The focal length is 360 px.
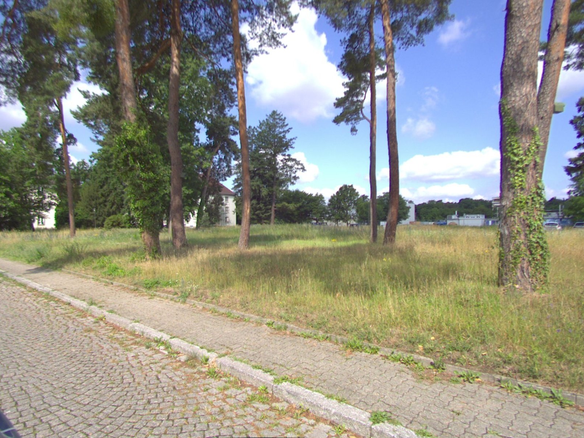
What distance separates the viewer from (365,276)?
23.8ft

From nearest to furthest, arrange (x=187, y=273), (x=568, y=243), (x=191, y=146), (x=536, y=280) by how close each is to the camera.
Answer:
(x=536, y=280) < (x=187, y=273) < (x=568, y=243) < (x=191, y=146)

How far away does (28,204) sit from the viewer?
56635 mm

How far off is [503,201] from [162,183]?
9682 millimetres

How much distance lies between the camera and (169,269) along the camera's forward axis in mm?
8892

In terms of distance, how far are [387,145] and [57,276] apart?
14.2m

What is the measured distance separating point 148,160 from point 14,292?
5.07 metres

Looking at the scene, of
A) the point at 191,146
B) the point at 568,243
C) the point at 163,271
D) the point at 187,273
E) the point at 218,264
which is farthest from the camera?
the point at 191,146

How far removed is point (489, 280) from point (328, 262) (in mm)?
4466

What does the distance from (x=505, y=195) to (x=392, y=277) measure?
289 cm

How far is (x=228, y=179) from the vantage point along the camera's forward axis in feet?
196

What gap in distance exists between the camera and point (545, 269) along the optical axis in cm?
556

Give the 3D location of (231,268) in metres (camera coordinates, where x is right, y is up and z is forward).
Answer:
(-1.57, -1.25, 9.36)

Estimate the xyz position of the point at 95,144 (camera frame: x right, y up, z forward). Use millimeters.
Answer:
(-10228, 3755, 18217)

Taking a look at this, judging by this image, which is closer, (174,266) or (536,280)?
(536,280)

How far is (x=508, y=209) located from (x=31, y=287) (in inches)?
418

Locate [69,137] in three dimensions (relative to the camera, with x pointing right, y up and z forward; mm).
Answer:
(-23393, 8316, 36725)

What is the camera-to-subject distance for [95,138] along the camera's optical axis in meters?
18.5

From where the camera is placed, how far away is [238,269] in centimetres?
897

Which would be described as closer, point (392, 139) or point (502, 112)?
point (502, 112)

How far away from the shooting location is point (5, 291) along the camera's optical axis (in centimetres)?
838

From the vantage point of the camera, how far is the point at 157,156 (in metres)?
11.7

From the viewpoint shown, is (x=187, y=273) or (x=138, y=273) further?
(x=138, y=273)
